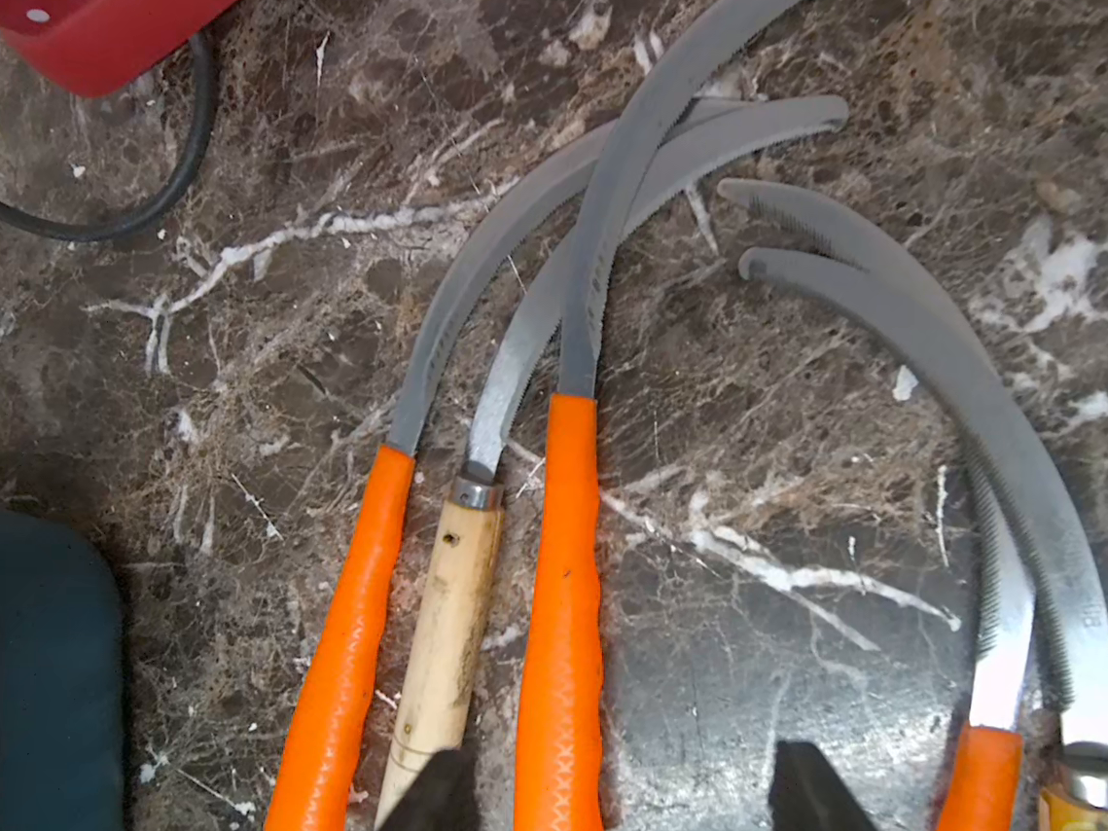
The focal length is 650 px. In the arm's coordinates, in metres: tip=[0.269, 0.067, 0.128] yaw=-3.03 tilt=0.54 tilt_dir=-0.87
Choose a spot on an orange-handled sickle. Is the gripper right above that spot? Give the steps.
Orange-handled sickle: at (306, 818)
Going straight down, the gripper lands at: (747, 570)
Gap right in the picture ≈ -0.156 m
Gap up in the picture ≈ -0.094 m
Picture right, in the arm's axes = (cos(yaw), sin(yaw)) = (cos(-3.03), sin(-3.03)) = (-0.994, -0.111)
Picture up, in the arm's axes = (-sin(yaw), cos(yaw)) = (0.111, -0.994)
Move = gap right * picture right + gap up * picture up = -0.156 * (-0.994, -0.111) + (-0.094) * (0.111, -0.994) = (0.145, 0.111) m
New position = tip + move = (0.269, 0.067) + (0.145, 0.111) = (0.414, 0.178) m
Distance to move = sqrt(0.145^2 + 0.111^2) = 0.183 m
Lined up (within 0.02 m)? 0.183 >= 0.02, so no
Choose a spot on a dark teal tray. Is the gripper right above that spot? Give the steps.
Dark teal tray: at (15, 774)
Going straight down, the gripper lands at: (747, 570)
Gap right in the picture ≈ -0.250 m
Gap up in the picture ≈ -0.077 m
Picture right, in the arm's axes = (cos(yaw), sin(yaw)) = (cos(-3.03), sin(-3.03)) = (-0.994, -0.111)
Picture up, in the arm's axes = (-sin(yaw), cos(yaw)) = (0.111, -0.994)
Move = gap right * picture right + gap up * picture up = -0.250 * (-0.994, -0.111) + (-0.077) * (0.111, -0.994) = (0.240, 0.104) m
New position = tip + move = (0.269, 0.067) + (0.240, 0.104) = (0.509, 0.171) m
Distance to move = sqrt(0.240^2 + 0.104^2) = 0.262 m
Lined up (within 0.02 m)? 0.262 >= 0.02, so no
